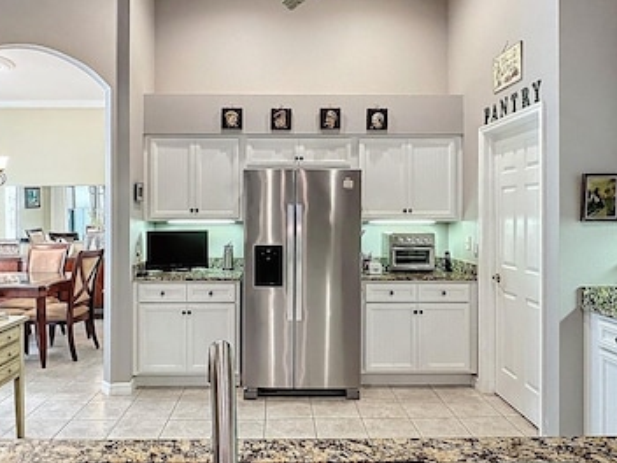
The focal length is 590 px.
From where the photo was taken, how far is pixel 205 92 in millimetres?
5514

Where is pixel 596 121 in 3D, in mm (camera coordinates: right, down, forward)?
(1612, -619, 3366)

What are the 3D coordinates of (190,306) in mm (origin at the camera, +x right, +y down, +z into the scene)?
(-972, 604, 4802)

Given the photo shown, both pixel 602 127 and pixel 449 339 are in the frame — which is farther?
pixel 449 339

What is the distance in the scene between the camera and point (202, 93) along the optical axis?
5.30m

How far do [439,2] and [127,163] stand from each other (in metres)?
3.30

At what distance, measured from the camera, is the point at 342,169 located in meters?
5.01

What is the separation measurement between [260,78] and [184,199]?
1.40 m

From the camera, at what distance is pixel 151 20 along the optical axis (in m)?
5.34

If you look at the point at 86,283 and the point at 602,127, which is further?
the point at 86,283

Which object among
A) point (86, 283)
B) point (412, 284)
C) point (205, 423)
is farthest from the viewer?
point (86, 283)

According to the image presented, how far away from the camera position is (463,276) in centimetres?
495

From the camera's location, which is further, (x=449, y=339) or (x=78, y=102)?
(x=78, y=102)

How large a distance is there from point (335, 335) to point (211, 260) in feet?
4.78

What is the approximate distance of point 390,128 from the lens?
5.17 metres

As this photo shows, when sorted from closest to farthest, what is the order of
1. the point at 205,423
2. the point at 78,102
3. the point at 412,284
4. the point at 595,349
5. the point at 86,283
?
the point at 595,349
the point at 205,423
the point at 412,284
the point at 86,283
the point at 78,102

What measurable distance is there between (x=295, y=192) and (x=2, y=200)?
585cm

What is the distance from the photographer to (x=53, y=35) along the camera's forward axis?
4.09m

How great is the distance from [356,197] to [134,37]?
7.25ft

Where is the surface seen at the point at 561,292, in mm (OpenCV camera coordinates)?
(1410, 333, 3379)

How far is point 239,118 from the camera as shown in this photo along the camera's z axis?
16.8 ft

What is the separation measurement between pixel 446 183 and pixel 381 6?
182 centimetres

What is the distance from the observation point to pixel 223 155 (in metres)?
5.14
